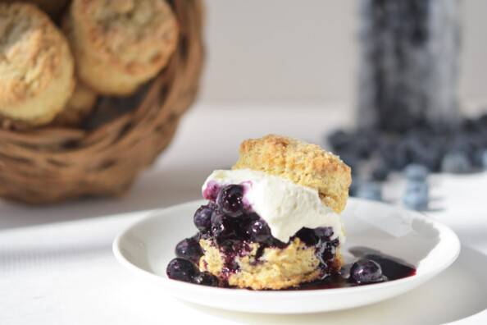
How far away from the viewer does the blueberry seen at (366,272) sit?

Roughly 50.6cm from the viewpoint.

Edge to edge, how wide is the blueberry seen at (366,272)?

I'd estimate 1.5cm.

If you measured the white ceramic plate seen at (359,231) with a tape, what would you get along its longest side?

About 16.9cm, I think.

What is the depth value of the biscuit in basket seen at (76,107)?

It's about 67.4cm away.

